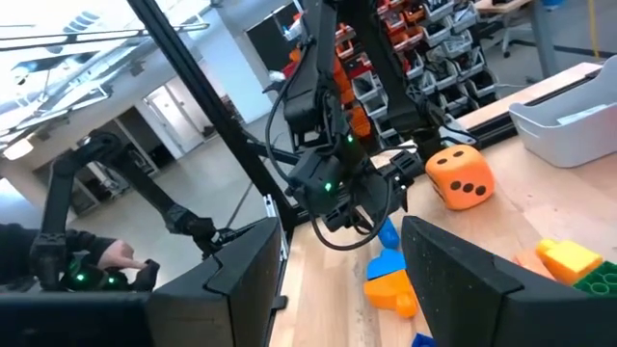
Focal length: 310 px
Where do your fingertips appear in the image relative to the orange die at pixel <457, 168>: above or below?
below

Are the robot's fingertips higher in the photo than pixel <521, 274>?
yes

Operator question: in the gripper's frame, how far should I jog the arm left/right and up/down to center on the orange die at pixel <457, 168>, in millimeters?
right 218 mm, then down 103 mm

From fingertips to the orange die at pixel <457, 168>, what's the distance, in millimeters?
432 mm

